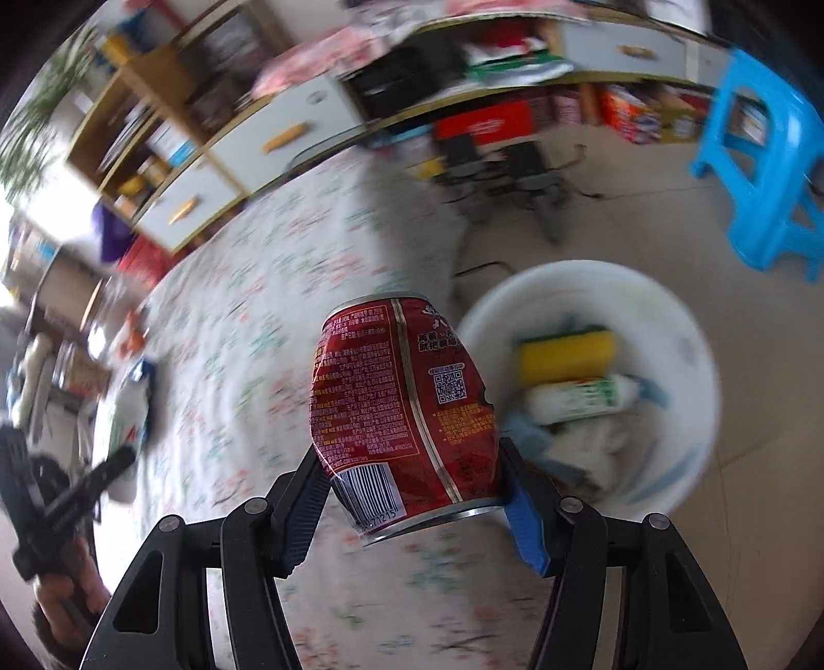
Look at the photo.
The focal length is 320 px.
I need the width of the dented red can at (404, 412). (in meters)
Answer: I'd put it at 0.06 m.
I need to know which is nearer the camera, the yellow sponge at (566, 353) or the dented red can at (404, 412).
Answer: The dented red can is in front.
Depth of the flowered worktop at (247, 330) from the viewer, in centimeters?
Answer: About 28 cm.
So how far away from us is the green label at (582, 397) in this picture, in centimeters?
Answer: It's roughly 25 cm from the lens.
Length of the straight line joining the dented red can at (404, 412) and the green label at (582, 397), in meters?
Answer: Straight line: 0.21 m.
